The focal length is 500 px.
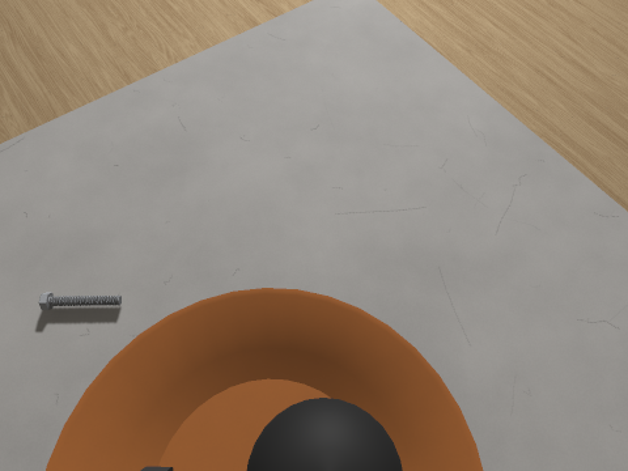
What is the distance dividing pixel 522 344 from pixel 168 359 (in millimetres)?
166

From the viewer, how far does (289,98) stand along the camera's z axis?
312mm

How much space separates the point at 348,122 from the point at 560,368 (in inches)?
6.95

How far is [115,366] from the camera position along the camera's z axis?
0.680ft

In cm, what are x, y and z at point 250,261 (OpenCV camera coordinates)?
(-3.3, 1.3, 25.7)

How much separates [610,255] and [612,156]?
1.048m

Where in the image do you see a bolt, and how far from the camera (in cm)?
(52, 301), 23.7 cm

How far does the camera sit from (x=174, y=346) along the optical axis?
21.7 centimetres

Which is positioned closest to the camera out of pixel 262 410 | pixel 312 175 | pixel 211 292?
pixel 262 410

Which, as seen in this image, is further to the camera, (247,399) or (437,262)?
(437,262)

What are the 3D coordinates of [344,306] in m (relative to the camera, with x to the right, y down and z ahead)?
(0.014, 0.032, 0.223)

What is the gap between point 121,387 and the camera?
207 millimetres

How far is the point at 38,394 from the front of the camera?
8.75 inches

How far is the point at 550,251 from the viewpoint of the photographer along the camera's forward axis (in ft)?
0.873

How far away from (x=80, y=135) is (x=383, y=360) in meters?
0.217

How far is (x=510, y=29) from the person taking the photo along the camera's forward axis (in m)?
1.346

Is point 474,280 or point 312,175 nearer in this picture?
point 474,280

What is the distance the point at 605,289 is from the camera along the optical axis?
0.842ft
